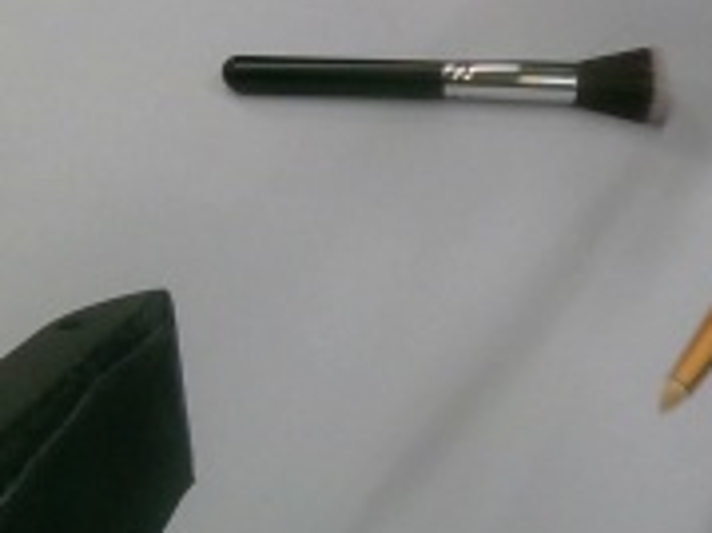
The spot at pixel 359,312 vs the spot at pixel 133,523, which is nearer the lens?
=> spot at pixel 133,523
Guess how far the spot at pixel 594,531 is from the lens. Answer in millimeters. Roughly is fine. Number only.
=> 199
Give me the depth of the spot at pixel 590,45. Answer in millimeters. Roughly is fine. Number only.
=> 318
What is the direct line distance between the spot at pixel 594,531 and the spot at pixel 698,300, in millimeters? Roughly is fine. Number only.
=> 80
